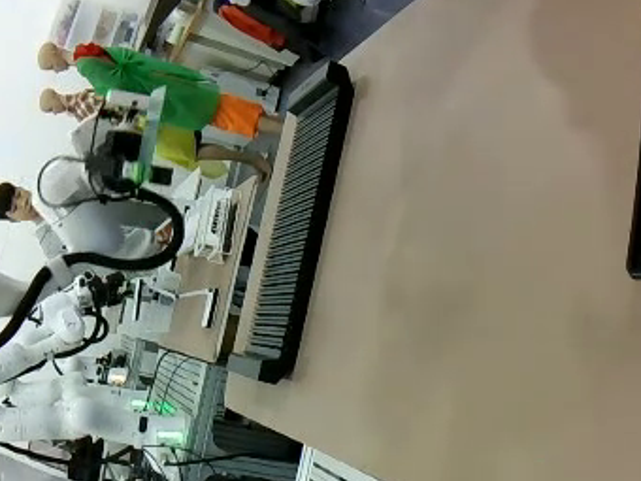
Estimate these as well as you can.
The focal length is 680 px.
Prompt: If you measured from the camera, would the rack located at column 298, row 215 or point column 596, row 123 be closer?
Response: Point column 596, row 123.

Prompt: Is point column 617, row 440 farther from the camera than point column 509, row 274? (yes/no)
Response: No.

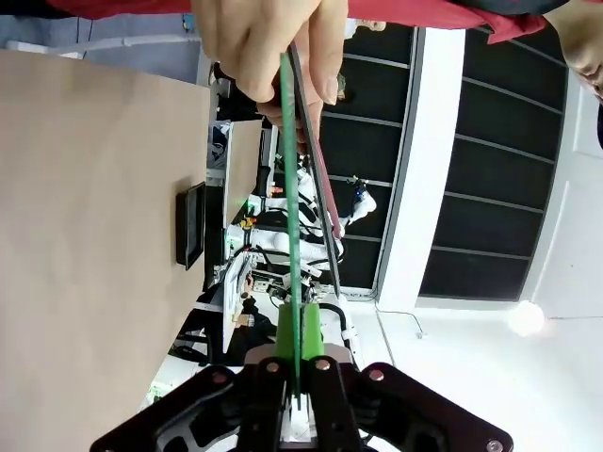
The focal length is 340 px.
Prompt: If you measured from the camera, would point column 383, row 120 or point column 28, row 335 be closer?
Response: Point column 28, row 335.

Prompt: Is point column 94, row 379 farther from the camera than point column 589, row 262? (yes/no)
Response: No.

